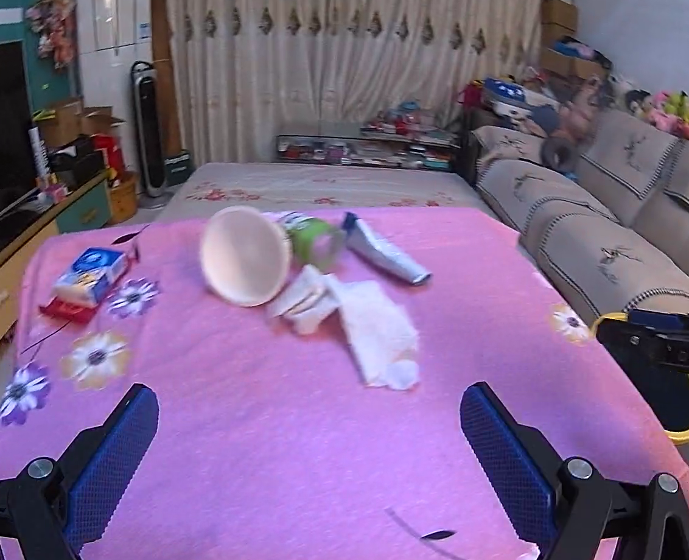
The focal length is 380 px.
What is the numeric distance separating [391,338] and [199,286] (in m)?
0.198

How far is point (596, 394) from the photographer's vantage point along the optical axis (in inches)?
11.05

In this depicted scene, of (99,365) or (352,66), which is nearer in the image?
(99,365)

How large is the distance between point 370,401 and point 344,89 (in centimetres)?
276.8

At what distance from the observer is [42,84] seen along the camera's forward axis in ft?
4.737

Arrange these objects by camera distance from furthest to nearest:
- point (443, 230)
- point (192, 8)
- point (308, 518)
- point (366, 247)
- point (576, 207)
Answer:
point (192, 8), point (576, 207), point (443, 230), point (366, 247), point (308, 518)

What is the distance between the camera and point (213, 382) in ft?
0.874

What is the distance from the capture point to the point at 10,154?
118.0 centimetres

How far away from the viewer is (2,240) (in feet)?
3.391

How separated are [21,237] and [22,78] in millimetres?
870

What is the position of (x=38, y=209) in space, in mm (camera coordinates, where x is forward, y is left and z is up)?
(1263, 1374, 336)

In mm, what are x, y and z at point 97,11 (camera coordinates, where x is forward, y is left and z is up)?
(1483, 1464, 1699)

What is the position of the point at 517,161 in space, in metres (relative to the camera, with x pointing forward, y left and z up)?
(1.864, -0.978, 0.658)

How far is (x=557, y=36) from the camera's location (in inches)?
80.51

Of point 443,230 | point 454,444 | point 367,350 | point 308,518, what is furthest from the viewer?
point 443,230

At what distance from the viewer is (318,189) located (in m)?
2.025

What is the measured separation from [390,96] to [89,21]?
2204mm

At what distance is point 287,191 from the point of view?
198.9 centimetres

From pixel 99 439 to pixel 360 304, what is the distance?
0.255 meters

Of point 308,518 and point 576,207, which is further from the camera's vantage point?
point 576,207

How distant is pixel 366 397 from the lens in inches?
10.68

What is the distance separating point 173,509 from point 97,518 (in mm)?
156

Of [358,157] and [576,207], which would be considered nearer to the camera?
[576,207]
